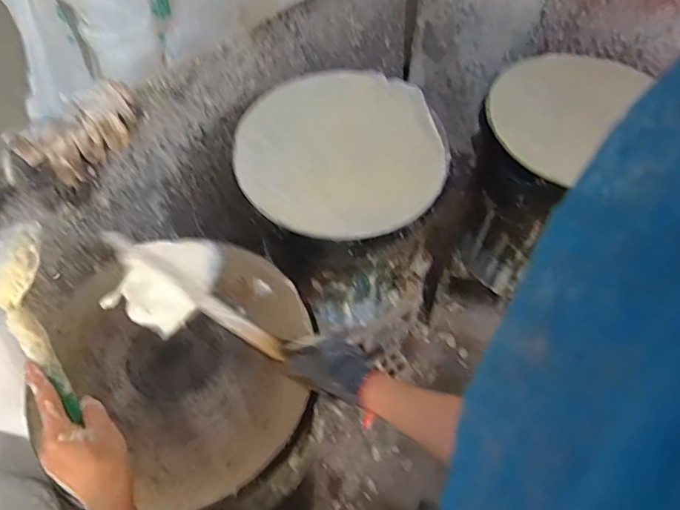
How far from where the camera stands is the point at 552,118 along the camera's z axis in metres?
0.930

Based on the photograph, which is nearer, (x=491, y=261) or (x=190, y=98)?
(x=190, y=98)

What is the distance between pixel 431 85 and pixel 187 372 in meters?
1.232

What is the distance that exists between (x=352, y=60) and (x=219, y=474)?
107.6cm

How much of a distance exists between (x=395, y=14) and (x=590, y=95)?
64.3 cm

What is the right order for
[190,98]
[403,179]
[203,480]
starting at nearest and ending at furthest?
[203,480]
[403,179]
[190,98]

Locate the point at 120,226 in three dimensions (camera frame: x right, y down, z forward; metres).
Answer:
(-0.481, -0.063, 1.083)

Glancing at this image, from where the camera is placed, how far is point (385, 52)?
138.8 centimetres

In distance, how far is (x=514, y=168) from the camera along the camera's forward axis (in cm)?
90.8

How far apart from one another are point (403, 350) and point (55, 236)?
1.025 metres

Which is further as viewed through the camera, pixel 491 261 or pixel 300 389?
pixel 491 261

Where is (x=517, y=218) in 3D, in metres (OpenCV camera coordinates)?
(0.361, -0.075, 1.006)

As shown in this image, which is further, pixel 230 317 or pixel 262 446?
pixel 230 317

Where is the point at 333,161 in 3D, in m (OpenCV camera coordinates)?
(-0.012, -0.169, 0.890)

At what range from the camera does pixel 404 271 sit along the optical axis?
1.009m

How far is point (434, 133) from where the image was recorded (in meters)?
0.902

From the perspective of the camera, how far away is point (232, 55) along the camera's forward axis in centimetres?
104.3

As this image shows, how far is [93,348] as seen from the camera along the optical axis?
27.21 inches

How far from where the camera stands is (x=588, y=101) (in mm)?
945

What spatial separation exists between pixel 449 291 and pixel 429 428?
90.4 cm

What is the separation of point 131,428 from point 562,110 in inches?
35.54

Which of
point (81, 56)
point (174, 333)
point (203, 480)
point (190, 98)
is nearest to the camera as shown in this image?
point (203, 480)

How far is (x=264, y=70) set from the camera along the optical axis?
112.1 cm
